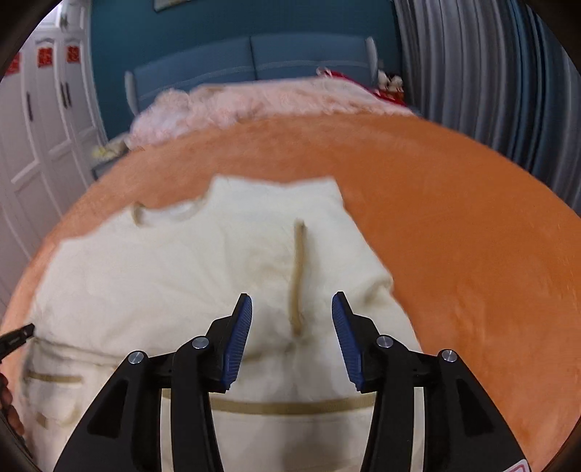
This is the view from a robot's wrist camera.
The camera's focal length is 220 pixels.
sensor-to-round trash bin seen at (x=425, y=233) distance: Not found.
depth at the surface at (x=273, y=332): 15.8 centimetres.
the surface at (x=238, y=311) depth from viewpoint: 10.0 centimetres.
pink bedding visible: Yes.
